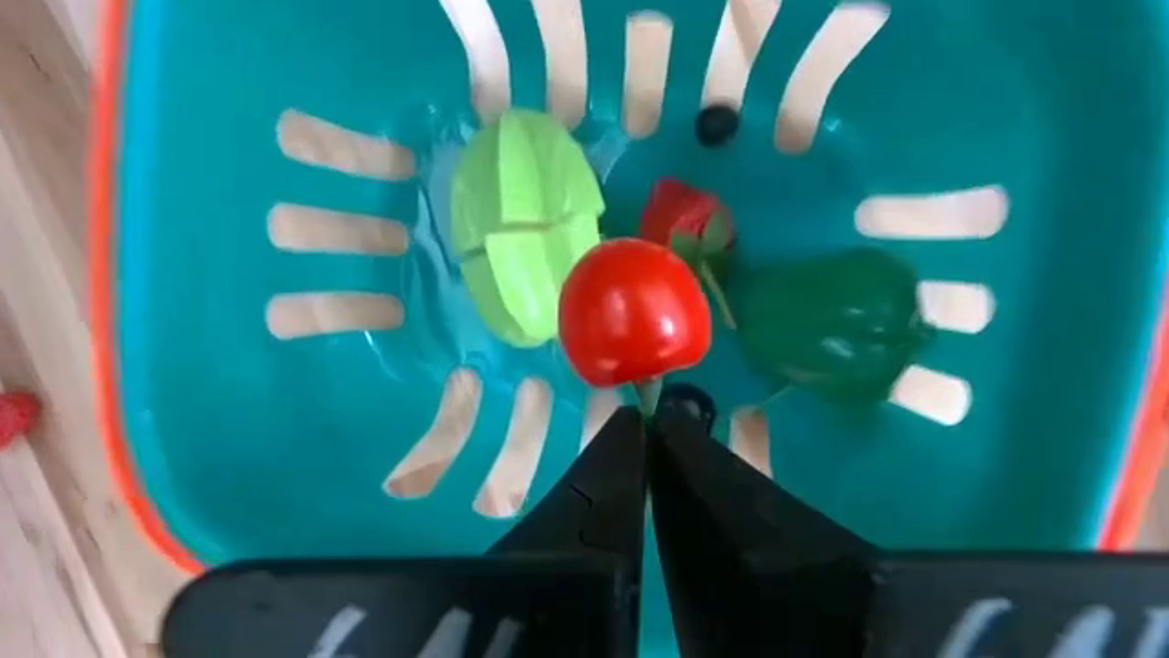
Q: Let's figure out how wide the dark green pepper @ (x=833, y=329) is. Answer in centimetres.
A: I'd put it at 5.1 cm.
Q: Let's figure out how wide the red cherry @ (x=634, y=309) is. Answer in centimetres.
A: I'd put it at 2.6 cm.
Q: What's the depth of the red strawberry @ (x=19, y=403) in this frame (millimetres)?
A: About 224 mm from the camera.
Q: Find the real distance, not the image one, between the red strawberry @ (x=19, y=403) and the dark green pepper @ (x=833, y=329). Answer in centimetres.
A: Roughly 29.5 cm.
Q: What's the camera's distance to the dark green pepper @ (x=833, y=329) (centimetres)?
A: Estimated at 17.1 cm.
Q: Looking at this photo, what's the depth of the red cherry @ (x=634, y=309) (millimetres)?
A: Around 98 mm.
